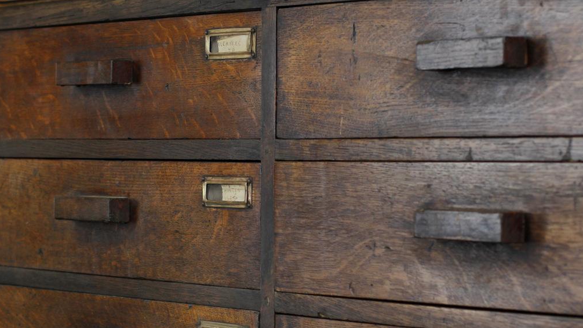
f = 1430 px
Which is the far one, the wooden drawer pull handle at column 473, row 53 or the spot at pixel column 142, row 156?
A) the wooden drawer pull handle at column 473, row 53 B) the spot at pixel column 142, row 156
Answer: B) the spot at pixel column 142, row 156
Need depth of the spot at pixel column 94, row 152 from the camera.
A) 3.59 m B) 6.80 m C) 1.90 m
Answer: C) 1.90 m
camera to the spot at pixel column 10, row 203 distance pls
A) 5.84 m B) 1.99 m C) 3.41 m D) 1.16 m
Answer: B) 1.99 m
